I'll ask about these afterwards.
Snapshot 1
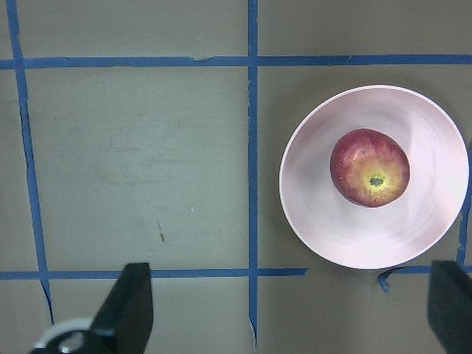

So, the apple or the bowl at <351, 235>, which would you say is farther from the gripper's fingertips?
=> The bowl.
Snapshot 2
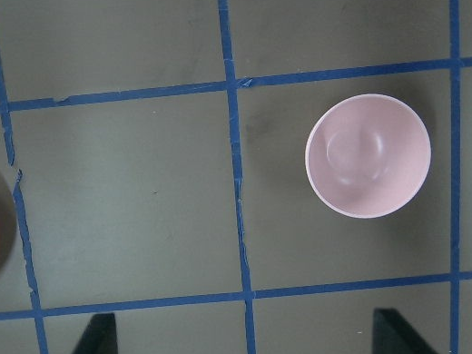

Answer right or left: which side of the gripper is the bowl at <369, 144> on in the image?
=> Right.
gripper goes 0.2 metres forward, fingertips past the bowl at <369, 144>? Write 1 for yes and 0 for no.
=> 0
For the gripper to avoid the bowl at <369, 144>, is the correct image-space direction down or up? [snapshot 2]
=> Down.
